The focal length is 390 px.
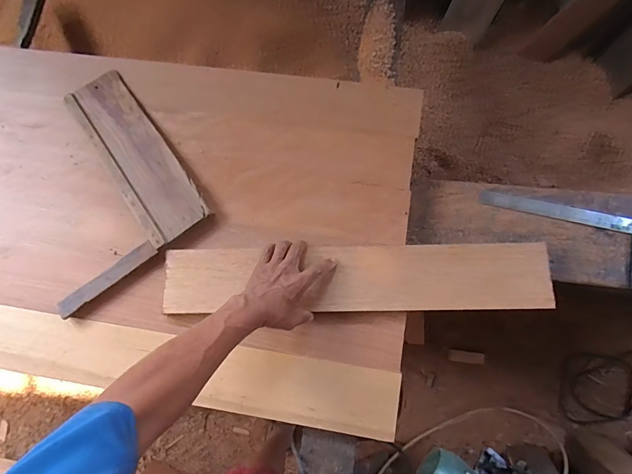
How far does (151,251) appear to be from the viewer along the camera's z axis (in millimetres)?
660

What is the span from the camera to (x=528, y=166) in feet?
3.331

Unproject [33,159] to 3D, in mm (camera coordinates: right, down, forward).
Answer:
(-549, -151, 749)

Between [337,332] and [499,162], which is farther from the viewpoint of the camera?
[499,162]

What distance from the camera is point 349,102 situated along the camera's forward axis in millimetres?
742

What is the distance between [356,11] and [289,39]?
0.620 feet

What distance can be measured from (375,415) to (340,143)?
0.472 meters

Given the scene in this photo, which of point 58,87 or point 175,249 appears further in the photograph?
point 58,87

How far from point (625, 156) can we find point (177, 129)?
3.739ft

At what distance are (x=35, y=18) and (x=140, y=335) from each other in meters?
0.774

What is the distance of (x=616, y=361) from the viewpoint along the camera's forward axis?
1197 millimetres

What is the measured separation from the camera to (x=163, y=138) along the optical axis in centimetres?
73.2

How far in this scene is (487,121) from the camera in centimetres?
102.8

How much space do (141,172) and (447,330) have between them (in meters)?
1.005

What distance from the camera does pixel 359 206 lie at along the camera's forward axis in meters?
0.684

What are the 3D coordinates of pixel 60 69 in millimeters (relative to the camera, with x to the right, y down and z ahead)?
(-522, -343, 788)

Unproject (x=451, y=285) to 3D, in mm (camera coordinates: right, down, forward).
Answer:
(221, 80, 628)

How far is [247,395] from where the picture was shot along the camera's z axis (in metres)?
0.622

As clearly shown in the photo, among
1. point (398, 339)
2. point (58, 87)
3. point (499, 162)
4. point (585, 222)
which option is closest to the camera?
point (398, 339)

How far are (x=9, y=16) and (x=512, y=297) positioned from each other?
1175 millimetres

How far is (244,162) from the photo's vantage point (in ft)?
2.377

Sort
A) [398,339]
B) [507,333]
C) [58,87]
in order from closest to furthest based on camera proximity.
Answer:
[398,339]
[58,87]
[507,333]

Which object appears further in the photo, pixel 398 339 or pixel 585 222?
pixel 585 222
